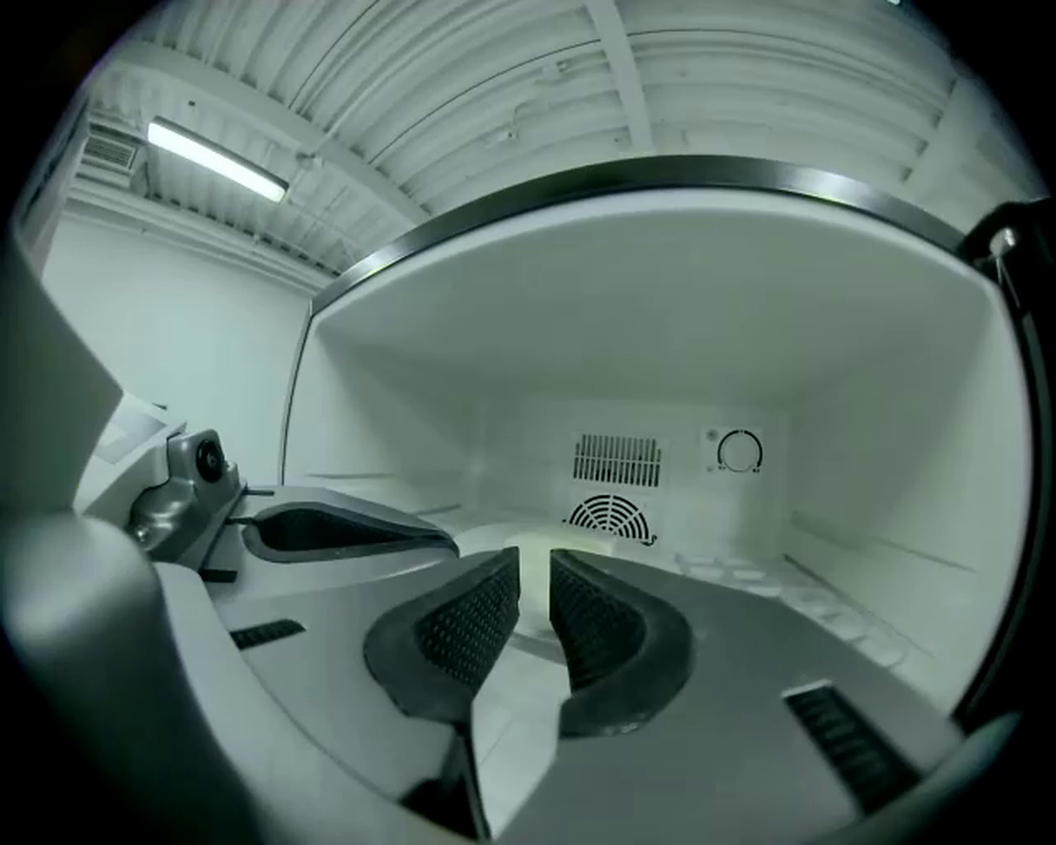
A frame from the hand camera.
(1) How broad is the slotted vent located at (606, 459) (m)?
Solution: 0.05m
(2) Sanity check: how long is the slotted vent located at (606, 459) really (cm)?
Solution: 9cm
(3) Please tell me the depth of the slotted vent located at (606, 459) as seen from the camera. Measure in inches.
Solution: 10in
